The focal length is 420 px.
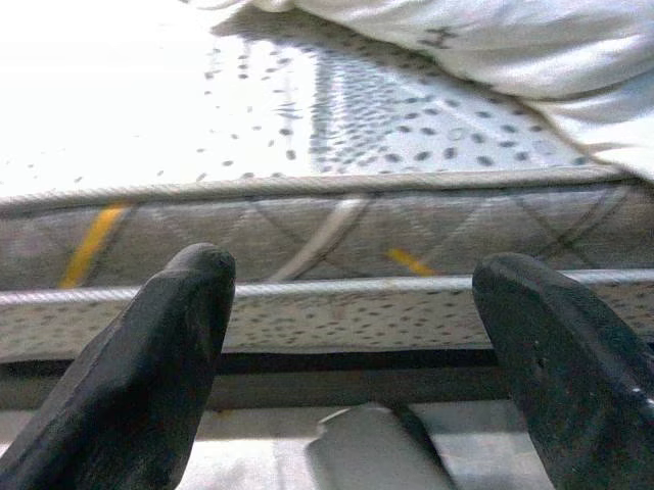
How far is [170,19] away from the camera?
0.997 ft

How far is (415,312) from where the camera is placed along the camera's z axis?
292 millimetres

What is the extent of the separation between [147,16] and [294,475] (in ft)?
1.67

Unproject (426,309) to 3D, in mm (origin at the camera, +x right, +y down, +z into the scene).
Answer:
(67, 44, 286)

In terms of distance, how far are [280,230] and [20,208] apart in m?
0.15

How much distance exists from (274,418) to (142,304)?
0.53 m

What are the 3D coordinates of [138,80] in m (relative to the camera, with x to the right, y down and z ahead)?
(-0.124, -0.108, 0.267)

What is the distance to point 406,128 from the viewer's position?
23.2cm

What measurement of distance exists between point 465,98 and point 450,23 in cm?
4.3

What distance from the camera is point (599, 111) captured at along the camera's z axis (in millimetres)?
212

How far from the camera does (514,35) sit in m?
0.21

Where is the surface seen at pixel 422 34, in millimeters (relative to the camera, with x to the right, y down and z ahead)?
(56, -128, 247)

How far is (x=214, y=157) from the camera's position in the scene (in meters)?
0.23

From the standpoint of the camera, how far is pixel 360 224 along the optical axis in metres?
0.23

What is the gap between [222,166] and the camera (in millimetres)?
222

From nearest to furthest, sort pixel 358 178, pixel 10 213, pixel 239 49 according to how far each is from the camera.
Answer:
1. pixel 358 178
2. pixel 10 213
3. pixel 239 49

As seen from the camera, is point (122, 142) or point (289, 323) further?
point (289, 323)

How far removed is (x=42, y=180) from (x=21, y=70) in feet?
0.37

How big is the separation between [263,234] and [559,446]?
0.19 metres

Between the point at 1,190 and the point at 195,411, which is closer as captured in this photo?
the point at 195,411

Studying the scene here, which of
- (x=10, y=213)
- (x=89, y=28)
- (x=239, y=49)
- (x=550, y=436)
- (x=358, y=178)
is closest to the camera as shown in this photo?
(x=550, y=436)

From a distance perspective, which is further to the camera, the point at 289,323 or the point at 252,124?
the point at 289,323

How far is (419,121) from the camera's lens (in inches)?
9.27
